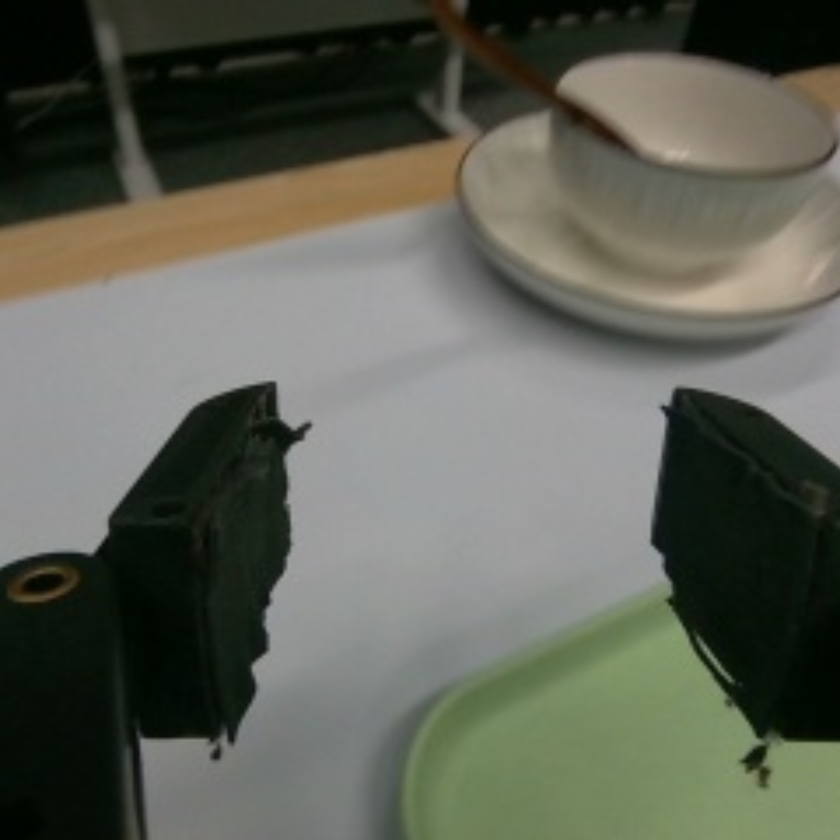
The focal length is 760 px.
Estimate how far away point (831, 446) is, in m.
0.279
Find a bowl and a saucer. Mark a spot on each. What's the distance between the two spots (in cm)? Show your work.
Bowl: pixel (677, 201), depth ≈ 28.3 cm
Saucer: pixel (617, 306), depth ≈ 28.4 cm
Gap in the image plane ≈ 4.5 cm
Depth gap = 28.4 − 28.3 = 0.1 cm
Distance = √(gap in the image plane² + depth gap²) = √(4.5² + 0.1²) = 4.5 cm
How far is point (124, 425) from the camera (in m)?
0.274
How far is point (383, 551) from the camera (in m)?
0.240
